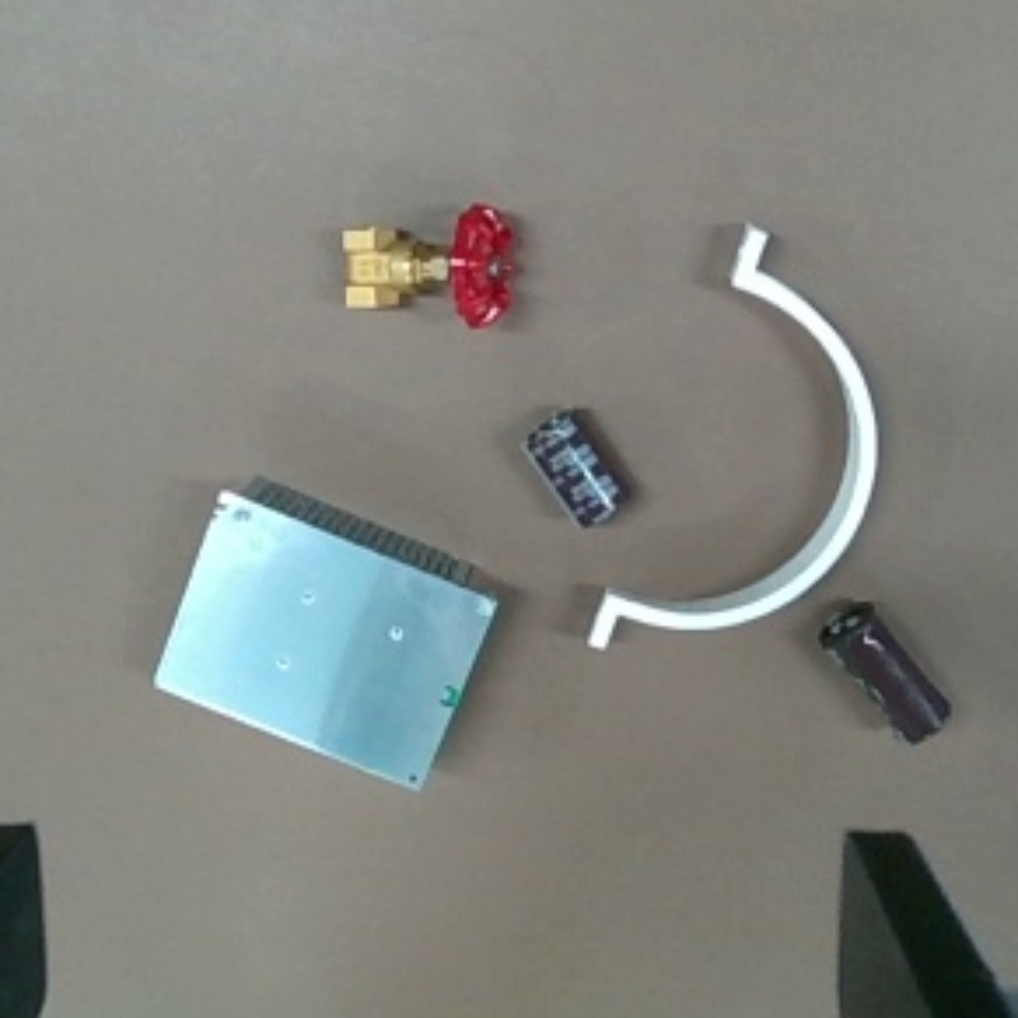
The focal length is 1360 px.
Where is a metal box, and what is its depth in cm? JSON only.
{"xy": [327, 641], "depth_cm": 59.9}
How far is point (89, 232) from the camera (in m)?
0.611
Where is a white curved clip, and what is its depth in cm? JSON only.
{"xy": [858, 453], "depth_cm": 58.9}
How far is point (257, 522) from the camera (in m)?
0.592
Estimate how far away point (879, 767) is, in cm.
63.5
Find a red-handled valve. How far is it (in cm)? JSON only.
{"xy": [432, 271], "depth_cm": 58.4}
